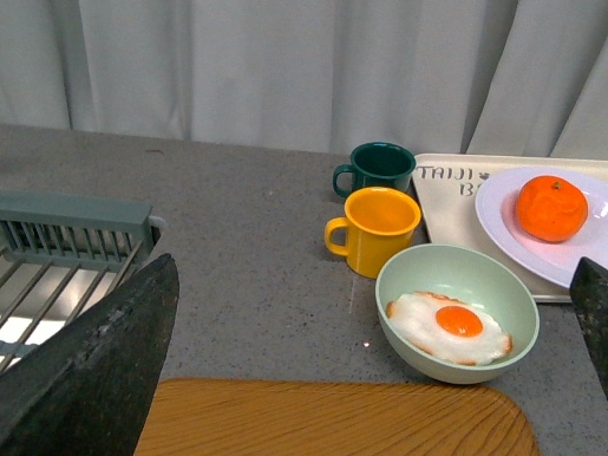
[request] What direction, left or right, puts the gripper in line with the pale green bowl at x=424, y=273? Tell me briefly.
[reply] Right!
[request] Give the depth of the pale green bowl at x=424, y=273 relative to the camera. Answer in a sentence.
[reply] It's 17.7 inches away.
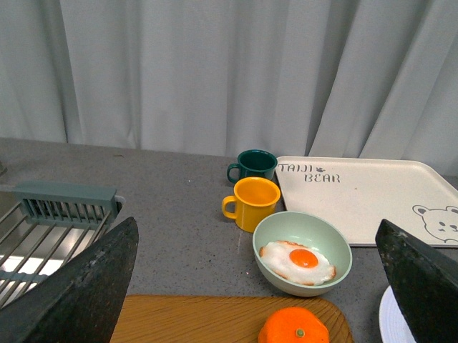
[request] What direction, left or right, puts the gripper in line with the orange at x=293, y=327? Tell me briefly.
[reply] Right!
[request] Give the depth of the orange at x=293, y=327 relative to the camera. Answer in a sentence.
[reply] It's 11.0 inches away.
